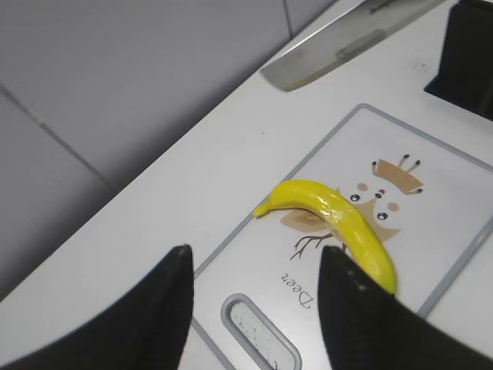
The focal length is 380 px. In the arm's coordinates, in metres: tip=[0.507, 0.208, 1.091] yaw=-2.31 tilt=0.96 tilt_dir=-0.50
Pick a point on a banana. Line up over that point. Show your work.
Banana: pixel (310, 196)
Going straight down, the gripper lands at: (353, 367)
Error right in the picture ≈ -0.022 m
Error up in the picture ≈ 0.178 m
Picture right, in the arm's axes = (cos(yaw), sin(yaw)) = (cos(-2.31), sin(-2.31)) = (-0.674, -0.739)
Picture up, in the arm's axes = (-sin(yaw), cos(yaw)) = (0.739, -0.674)
Move = error right × picture right + error up × picture up = -0.022 × (-0.674, -0.739) + 0.178 × (0.739, -0.674) = (0.146, -0.104) m
New position = tip + move = (0.507, 0.208) + (0.146, -0.104) = (0.653, 0.104) m
Distance to move = √(0.146² + (-0.104)²) = 0.179 m
Already lined up (within 0.02 m)? 0.179 ≥ 0.02, so no
